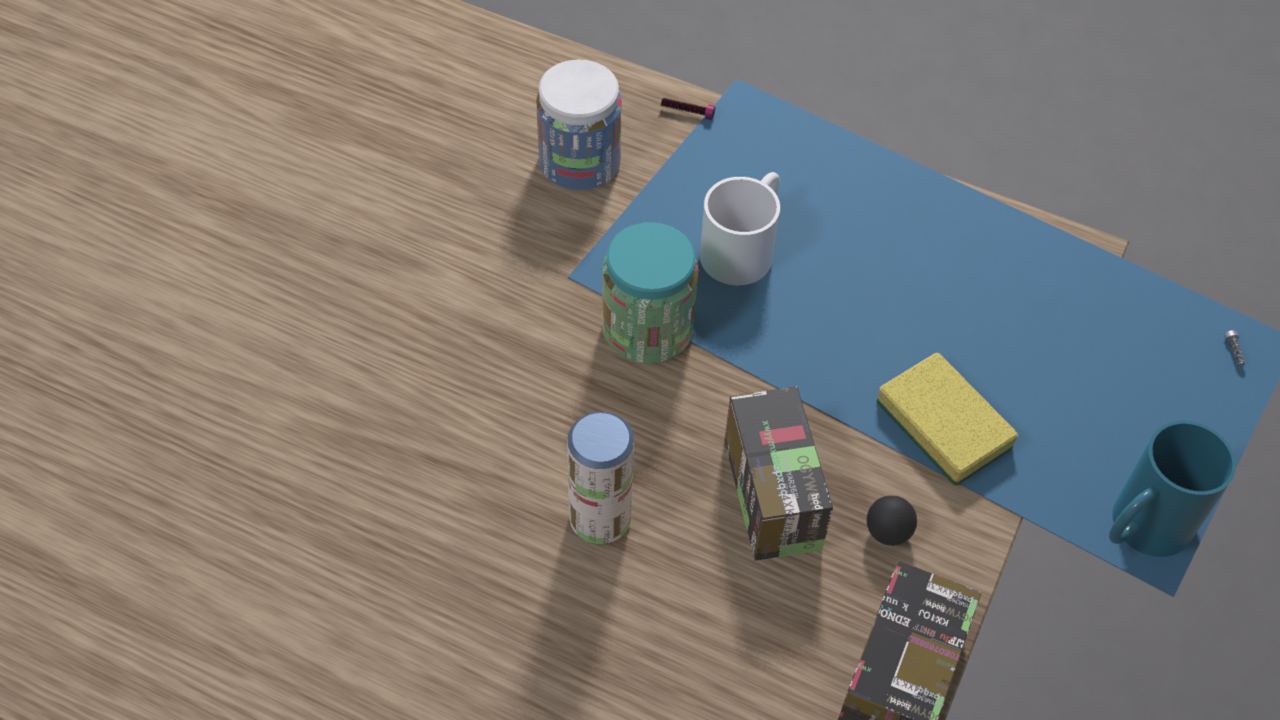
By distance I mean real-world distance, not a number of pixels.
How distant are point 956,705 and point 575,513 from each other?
3.722 ft

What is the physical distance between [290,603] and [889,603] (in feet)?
1.607

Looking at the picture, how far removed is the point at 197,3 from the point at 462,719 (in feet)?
2.901

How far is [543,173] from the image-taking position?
154.2cm

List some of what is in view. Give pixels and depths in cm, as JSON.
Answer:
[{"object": "jar", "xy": [579, 124], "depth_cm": 145.9}, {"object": "box", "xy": [777, 473], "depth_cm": 127.0}]

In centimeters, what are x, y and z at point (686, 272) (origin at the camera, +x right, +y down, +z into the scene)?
(4.1, -7.6, 134.0)

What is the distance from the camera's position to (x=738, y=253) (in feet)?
4.703

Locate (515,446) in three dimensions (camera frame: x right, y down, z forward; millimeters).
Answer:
(-111, 77, 1366)

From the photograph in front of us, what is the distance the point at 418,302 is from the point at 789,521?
1.404 ft

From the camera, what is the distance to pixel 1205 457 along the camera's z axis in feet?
4.222

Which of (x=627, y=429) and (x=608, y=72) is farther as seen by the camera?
(x=608, y=72)

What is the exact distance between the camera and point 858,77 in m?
2.947

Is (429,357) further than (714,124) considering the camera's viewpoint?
No

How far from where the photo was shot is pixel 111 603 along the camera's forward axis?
1271mm

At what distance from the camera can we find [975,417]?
1.364 metres

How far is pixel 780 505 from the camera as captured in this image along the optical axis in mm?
1253

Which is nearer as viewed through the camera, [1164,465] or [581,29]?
[1164,465]

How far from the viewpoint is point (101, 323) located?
1.432 metres
